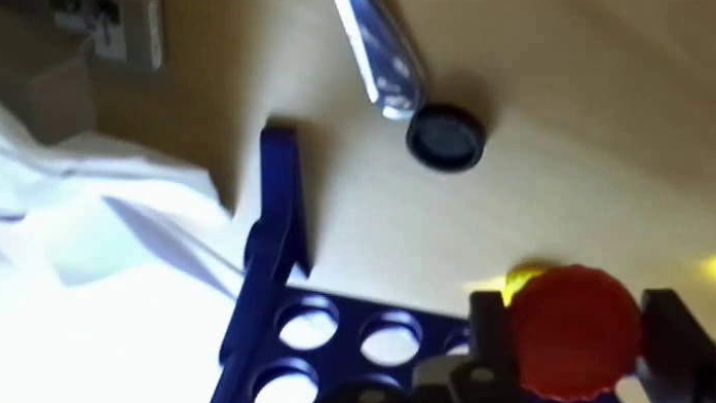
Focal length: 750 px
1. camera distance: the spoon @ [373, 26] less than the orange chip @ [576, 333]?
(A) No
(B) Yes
(A) No
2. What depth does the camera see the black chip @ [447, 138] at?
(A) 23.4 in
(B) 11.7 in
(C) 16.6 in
(B) 11.7 in
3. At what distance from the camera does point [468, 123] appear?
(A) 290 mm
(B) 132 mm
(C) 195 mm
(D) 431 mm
(A) 290 mm
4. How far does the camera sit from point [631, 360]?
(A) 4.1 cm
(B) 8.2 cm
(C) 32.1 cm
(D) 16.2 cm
(D) 16.2 cm
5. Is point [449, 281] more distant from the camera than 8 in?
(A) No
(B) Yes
(B) Yes
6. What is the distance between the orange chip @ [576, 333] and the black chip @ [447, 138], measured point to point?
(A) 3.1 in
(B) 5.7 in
(B) 5.7 in
